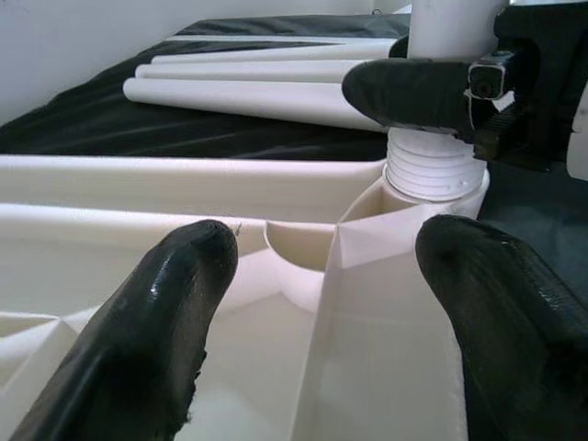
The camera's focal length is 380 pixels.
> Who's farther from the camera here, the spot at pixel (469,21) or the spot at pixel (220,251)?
The spot at pixel (469,21)
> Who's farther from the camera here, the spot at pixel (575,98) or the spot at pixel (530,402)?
The spot at pixel (575,98)
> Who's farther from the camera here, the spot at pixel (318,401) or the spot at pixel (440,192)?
The spot at pixel (440,192)
